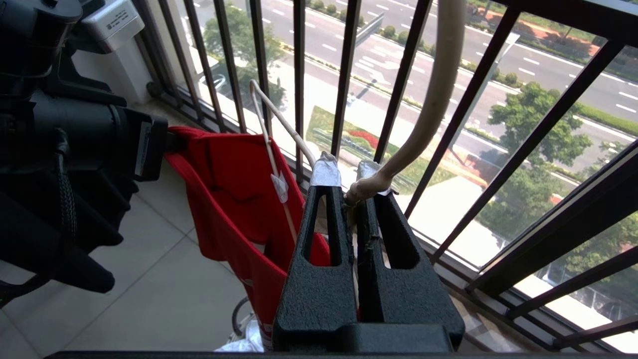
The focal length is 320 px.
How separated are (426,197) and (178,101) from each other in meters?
1.11

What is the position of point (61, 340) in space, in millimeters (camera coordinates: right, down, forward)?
(-946, 555, 1152)

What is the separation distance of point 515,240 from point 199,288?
3.625 feet

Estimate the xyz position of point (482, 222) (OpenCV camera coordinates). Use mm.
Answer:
(406, 97, 837)

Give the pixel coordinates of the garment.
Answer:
(224, 199)

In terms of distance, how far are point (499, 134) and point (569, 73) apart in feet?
0.52

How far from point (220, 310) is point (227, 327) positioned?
7.0 centimetres

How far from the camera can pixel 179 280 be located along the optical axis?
1285 millimetres

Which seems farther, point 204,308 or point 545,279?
point 204,308

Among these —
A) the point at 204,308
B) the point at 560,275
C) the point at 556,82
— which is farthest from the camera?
the point at 204,308

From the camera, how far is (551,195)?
2.236ft

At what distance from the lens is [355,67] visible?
745mm

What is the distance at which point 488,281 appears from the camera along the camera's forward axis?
91.9cm

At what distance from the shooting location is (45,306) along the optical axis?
1.21 m

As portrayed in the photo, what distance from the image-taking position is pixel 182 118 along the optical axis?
1.39m

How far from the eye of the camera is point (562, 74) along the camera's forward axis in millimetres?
506

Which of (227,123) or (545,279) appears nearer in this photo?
(545,279)

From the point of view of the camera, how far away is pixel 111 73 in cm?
127.7
